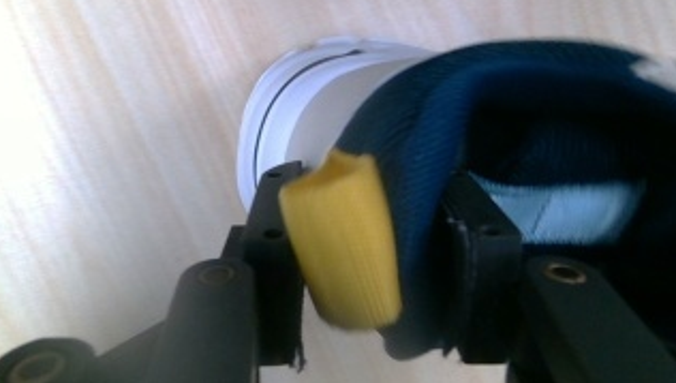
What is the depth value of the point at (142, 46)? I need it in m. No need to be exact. 0.16m
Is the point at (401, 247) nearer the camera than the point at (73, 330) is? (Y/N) Y
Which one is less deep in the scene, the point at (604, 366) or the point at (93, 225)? the point at (604, 366)
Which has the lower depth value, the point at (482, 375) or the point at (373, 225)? the point at (373, 225)
